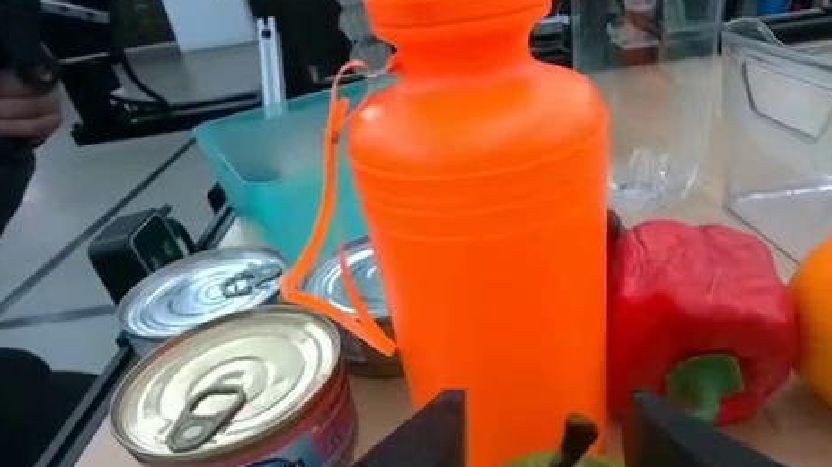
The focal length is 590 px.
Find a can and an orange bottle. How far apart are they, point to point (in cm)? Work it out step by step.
Can: at (234, 408), depth ≈ 20.6 cm
Orange bottle: at (477, 140), depth ≈ 13.8 cm
Gap in the image plane ≈ 11.4 cm
Depth gap = 20.6 - 13.8 = 6.8 cm
Total distance = √(gap in the image plane² + depth gap²) = √(11.4² + 6.8²) = 13.3 cm
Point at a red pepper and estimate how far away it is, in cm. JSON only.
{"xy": [701, 304], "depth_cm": 18.6}
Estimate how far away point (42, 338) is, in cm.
187.1
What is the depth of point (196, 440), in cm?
19.6
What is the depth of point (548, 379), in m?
0.17
